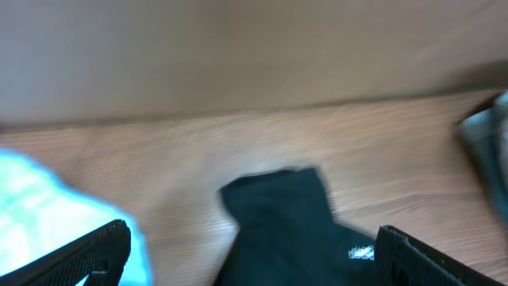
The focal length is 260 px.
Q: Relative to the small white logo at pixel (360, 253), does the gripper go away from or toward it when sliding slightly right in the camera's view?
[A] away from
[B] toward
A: B
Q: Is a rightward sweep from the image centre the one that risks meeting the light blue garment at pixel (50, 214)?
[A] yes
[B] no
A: B
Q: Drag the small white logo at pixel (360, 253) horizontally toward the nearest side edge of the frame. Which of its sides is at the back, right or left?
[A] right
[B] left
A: B
